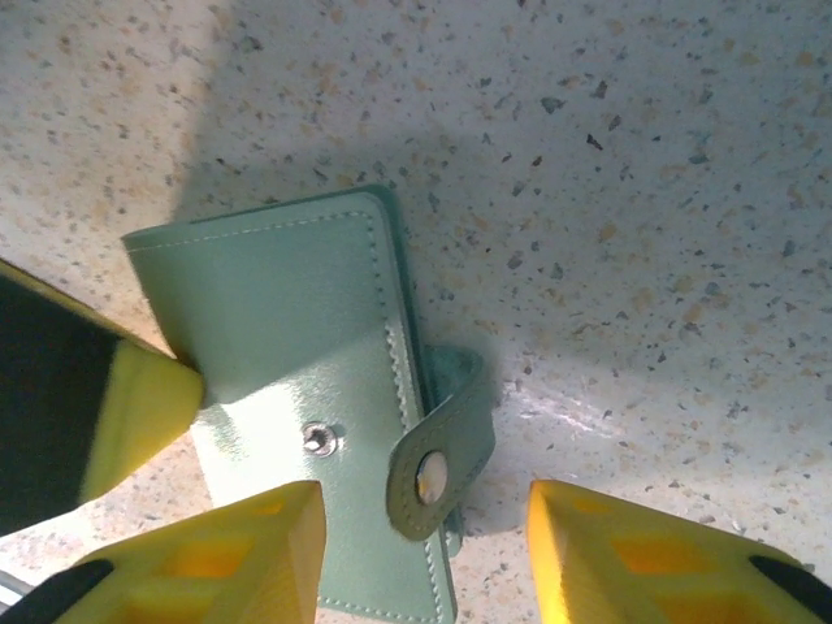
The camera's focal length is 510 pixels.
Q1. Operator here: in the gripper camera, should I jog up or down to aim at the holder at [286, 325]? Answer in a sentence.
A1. The answer is up.

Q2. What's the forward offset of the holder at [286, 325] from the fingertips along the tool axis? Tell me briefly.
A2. Around 0.044 m to go.

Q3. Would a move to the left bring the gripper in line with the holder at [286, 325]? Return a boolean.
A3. True

